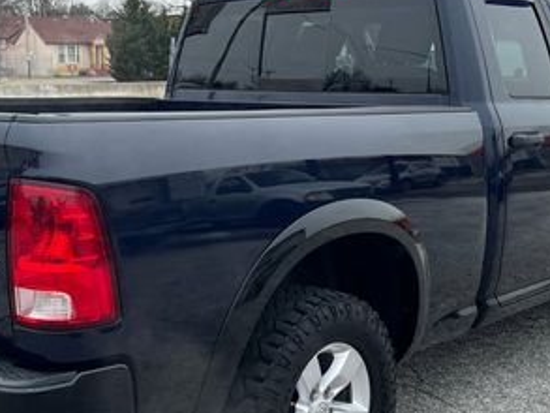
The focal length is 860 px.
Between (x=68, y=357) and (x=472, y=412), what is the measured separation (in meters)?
2.30

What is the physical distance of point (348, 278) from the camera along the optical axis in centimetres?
324

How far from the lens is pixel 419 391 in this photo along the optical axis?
4.11m

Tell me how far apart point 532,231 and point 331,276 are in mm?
1118

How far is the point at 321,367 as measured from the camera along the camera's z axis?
284 centimetres

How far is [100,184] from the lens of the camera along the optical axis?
2097 mm

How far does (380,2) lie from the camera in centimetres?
370

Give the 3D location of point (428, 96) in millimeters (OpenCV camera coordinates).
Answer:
(615, -443, 3537)

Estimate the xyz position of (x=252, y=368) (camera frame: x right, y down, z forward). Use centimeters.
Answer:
(-7, 48, 260)

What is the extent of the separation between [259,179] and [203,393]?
0.63 m

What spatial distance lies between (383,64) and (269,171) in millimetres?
1335

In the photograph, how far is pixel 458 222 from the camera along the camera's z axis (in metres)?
3.34

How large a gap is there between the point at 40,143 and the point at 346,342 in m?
1.26

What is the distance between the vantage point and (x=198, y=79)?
434 centimetres

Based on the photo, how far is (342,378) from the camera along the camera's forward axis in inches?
113

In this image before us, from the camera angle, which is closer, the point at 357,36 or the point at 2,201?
the point at 2,201

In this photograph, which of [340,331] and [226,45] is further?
[226,45]

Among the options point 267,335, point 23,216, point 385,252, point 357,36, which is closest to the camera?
point 23,216

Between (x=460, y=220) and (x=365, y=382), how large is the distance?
0.78 meters

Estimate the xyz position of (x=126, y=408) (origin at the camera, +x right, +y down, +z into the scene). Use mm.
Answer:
(-385, 523, 2228)

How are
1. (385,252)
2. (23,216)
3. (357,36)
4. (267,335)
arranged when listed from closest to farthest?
(23,216)
(267,335)
(385,252)
(357,36)

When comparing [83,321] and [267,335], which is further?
[267,335]

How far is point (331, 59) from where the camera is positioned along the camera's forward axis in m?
3.83
